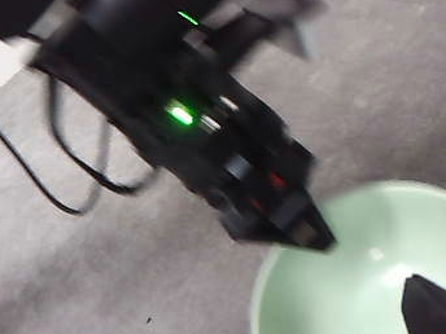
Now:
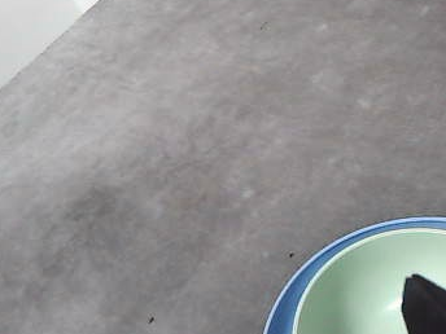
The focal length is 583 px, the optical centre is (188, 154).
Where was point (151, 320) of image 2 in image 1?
[148, 320]
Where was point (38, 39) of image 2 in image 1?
hidden
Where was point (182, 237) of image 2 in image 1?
[179, 237]
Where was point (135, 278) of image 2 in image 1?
[133, 279]
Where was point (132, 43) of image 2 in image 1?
hidden
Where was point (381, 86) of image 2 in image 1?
[378, 85]
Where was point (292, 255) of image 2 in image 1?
hidden
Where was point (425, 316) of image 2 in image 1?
on the gripper
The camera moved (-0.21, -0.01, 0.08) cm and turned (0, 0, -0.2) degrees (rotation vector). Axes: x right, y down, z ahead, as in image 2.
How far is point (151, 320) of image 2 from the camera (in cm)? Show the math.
Match in image 1: (148, 320)
Lens distortion: small
With the camera's turn undone = (148, 320) rotated by (0, 0, 0.2) degrees = (147, 320)
Parallax in x = 147 - 151 = -4 px, too small to triangulate
Depth ≈ 46.6 cm
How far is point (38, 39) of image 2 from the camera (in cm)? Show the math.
Match in image 1: hidden, so can't triangulate
Depth ≈ 142.1 cm
